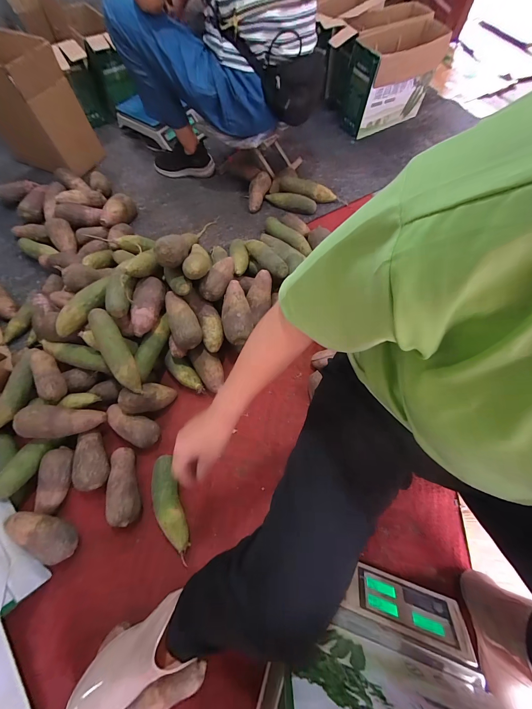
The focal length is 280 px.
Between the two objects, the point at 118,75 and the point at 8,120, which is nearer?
the point at 8,120

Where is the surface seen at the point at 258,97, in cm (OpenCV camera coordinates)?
(-2.1, -74.7, 80.6)

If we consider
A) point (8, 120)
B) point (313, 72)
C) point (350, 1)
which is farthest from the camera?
point (350, 1)

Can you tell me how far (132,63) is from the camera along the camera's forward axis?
846mm

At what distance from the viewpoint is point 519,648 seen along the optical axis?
0.442 meters

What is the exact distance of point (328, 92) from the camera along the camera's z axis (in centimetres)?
125.9

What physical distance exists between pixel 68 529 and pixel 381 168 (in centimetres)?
156.6

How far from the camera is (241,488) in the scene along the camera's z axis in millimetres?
667

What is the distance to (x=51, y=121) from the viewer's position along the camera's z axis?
1012mm

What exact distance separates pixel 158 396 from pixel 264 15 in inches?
39.11

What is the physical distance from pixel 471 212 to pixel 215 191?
46.23 inches

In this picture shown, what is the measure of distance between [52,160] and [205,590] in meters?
1.572

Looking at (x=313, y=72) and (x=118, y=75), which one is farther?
(x=118, y=75)

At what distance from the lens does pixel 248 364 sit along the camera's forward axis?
1.236 feet

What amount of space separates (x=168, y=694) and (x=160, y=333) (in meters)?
0.703

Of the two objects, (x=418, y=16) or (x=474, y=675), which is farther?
(x=418, y=16)

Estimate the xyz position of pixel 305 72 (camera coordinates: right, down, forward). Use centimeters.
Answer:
(11.7, -83.3, 82.0)

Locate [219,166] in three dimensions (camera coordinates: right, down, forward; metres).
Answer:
(-0.194, -0.786, 1.158)

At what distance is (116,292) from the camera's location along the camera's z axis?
2.126 ft

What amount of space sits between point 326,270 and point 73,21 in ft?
6.330

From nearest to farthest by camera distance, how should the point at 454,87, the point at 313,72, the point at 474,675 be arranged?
the point at 474,675
the point at 313,72
the point at 454,87

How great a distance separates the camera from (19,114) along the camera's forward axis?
98.3 centimetres

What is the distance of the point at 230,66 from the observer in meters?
0.757
